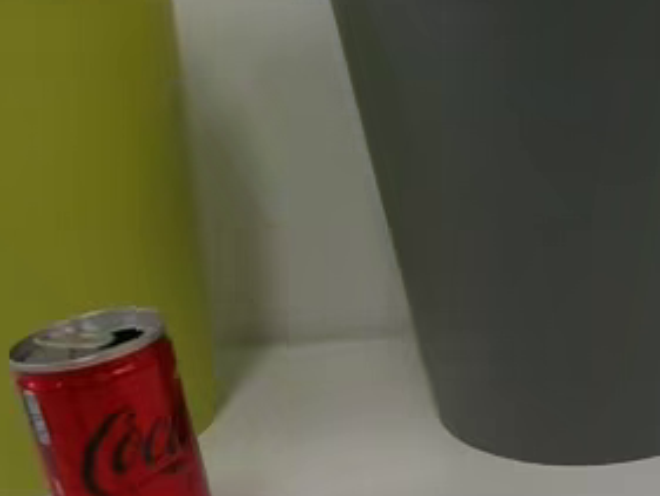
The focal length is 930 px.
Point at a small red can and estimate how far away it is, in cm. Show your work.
Position in the image: (125, 473)
Opposite edges: (53, 492), (198, 453)
Size in the image = √((198 - 53)² + (492 - 453)²) = 150 px
Physical size ≈ 4.8 cm
Distance from the camera = focal length × physical size / size in the image = 930 × 4.8 / 150 = 29.8 cm
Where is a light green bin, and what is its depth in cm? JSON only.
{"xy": [12, 193], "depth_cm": 38.0}
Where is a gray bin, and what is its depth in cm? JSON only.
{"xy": [576, 137], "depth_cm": 33.2}
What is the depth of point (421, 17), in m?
0.328
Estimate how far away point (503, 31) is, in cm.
31.8
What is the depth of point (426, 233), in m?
0.379
